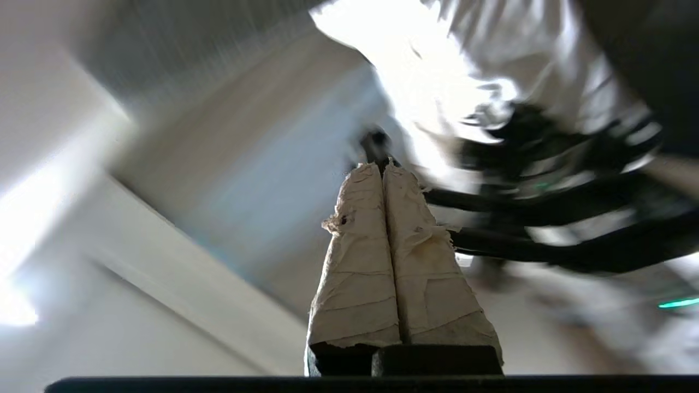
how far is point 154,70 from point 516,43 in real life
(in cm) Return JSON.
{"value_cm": 72.9}
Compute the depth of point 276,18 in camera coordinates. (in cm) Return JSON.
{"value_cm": 64.3}
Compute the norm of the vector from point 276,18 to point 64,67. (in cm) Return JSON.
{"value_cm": 46.4}
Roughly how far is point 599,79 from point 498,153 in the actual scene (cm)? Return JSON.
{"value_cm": 31.1}
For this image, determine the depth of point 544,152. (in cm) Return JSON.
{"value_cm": 62.6}
